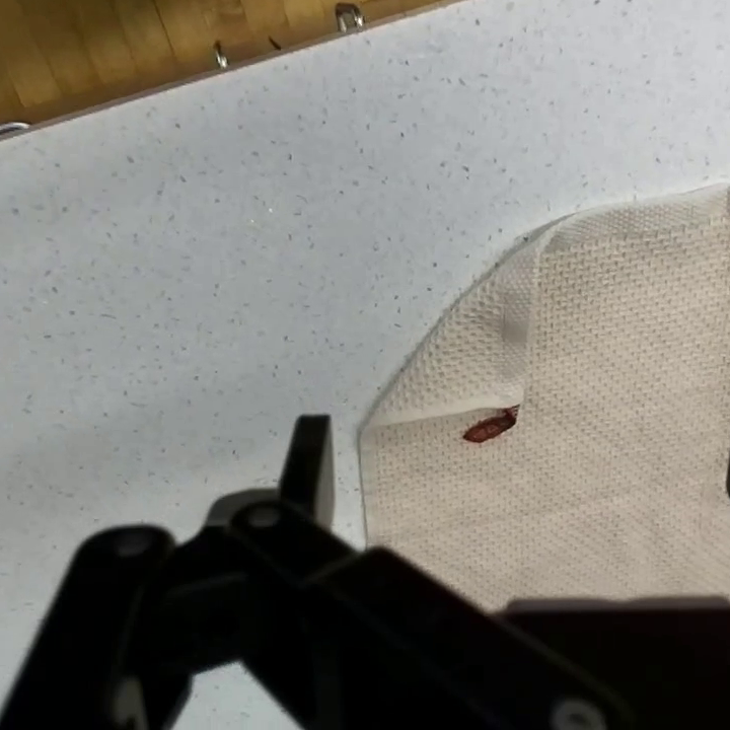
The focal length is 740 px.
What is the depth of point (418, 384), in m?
0.413
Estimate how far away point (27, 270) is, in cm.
34.8
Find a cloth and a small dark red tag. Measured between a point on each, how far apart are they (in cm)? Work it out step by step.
Cloth: pixel (630, 356), depth: about 43.7 cm
Small dark red tag: pixel (490, 425), depth: about 43.3 cm
Difference in the image plane: about 9.2 cm
Depth difference = 43.7 - 43.3 = 0.4 cm
Distance = sqrt(difference in the image plane^2 + depth difference^2) = sqrt(9.2^2 + 0.4^2) = 9.2 cm
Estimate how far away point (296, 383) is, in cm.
40.0
